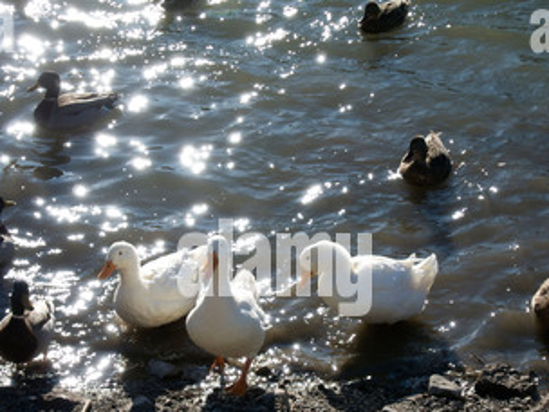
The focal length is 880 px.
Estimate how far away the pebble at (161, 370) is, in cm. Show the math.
Endpoints: (147, 365), (178, 373)
True size ~ 28.8 cm
Apparent size = sqrt((178 - 147)**2 + (373 - 365)**2) = 32 px
Distance from the camera = focal length * true size / apparent size = 880 * 28.8 / 32 = 792.0 cm
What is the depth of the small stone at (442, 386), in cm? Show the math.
Endpoints: (427, 384), (462, 389)
True size ~ 29.9 cm
Apparent size = sqrt((462 - 427)**2 + (389 - 384)**2) = 35 px
Distance from the camera = focal length * true size / apparent size = 880 * 29.9 / 35 = 751.8 cm
